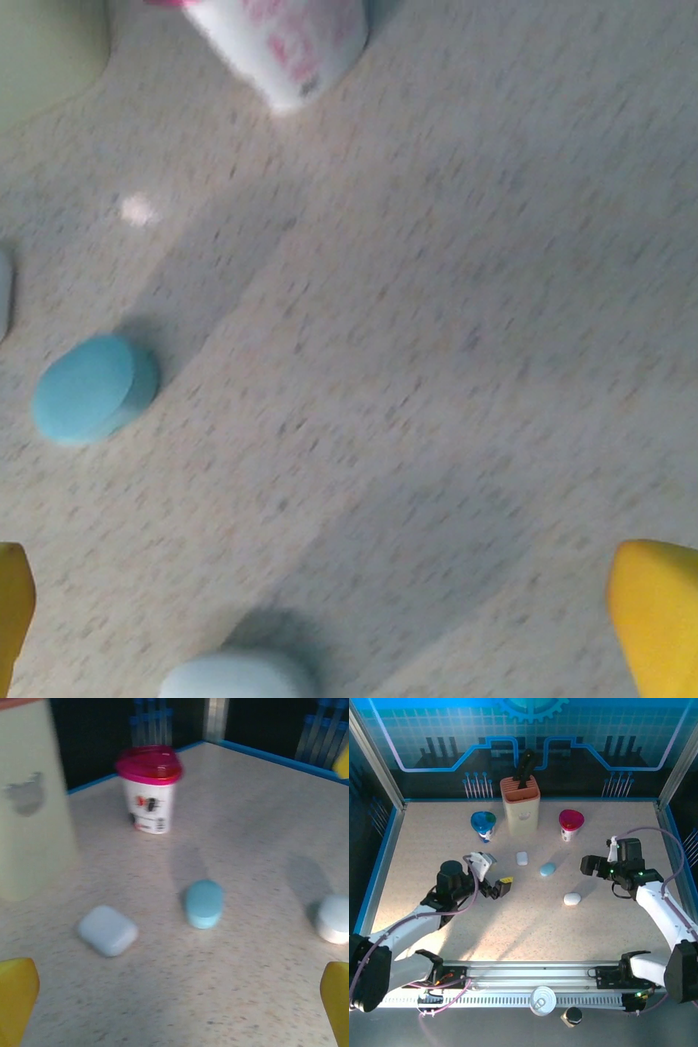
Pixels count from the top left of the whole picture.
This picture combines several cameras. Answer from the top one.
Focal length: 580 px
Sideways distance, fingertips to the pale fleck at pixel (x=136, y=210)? 9.5 centimetres to the left
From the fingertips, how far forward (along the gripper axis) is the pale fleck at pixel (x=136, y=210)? 24.2 centimetres
